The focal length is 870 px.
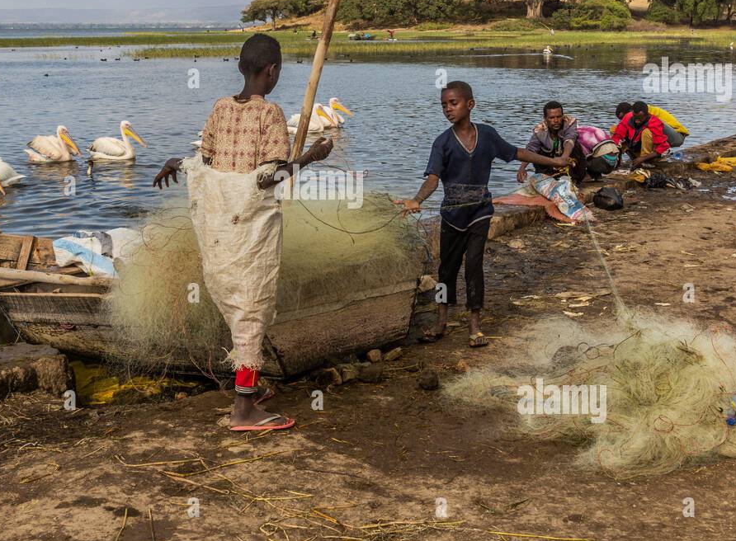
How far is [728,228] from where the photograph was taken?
32.7 feet

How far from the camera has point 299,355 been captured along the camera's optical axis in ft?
19.6

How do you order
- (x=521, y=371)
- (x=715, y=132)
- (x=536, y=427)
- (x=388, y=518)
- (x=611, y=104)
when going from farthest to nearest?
(x=611, y=104)
(x=715, y=132)
(x=521, y=371)
(x=536, y=427)
(x=388, y=518)

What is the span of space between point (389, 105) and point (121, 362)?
23741 mm

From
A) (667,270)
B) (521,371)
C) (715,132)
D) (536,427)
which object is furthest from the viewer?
(715,132)

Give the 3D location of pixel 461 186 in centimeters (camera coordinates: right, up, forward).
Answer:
(69, 62, 647)

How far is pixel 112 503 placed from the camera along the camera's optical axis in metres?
4.16

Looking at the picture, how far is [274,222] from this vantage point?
16.2 feet

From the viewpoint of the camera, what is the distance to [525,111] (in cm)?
2688

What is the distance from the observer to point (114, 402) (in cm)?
645

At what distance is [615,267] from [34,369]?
5.43 metres

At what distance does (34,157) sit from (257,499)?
15.9 meters

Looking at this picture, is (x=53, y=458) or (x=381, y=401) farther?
(x=381, y=401)

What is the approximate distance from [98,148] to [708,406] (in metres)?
16.2

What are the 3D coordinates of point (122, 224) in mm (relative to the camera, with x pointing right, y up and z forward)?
(-3759, 698, 13069)

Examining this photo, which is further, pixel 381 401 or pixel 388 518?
pixel 381 401

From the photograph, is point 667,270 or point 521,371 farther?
point 667,270

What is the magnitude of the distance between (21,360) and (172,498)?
2371mm

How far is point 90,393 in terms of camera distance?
6.73 meters

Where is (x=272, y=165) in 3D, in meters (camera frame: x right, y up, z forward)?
(-0.53, 0.58, 4.74)

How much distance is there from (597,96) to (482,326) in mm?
25497

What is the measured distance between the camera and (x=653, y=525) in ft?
13.2

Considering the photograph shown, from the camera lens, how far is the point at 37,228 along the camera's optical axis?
1301 cm
